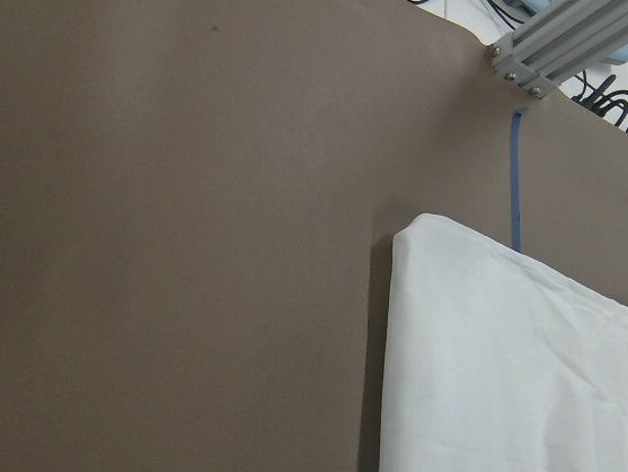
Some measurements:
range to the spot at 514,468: 35.8 cm.
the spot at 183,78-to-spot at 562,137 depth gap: 18.9 cm.
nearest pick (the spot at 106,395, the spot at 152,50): The spot at 106,395.
